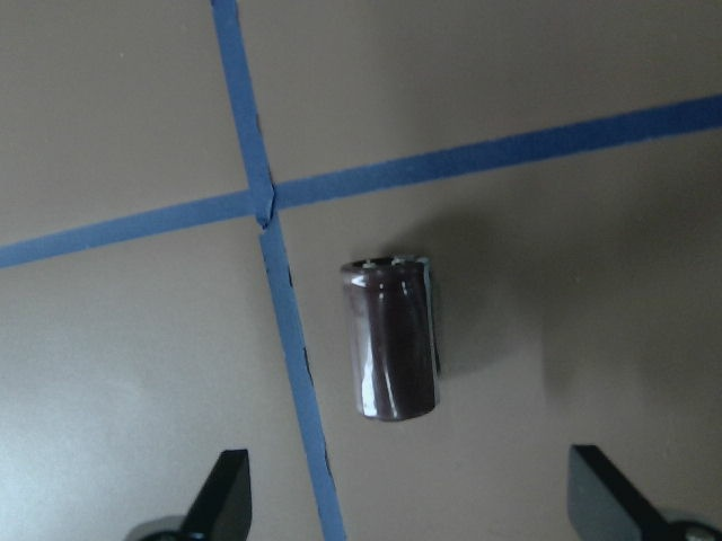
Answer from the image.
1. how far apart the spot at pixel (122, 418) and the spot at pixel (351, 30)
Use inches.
About 7.5 in
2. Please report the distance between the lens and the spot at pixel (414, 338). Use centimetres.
About 17.3 cm
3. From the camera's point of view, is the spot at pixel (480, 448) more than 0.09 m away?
Yes
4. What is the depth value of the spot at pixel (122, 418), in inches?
About 9.2 in
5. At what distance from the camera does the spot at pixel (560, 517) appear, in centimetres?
About 19.0 cm
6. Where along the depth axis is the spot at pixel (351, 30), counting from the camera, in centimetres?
About 18.5 cm
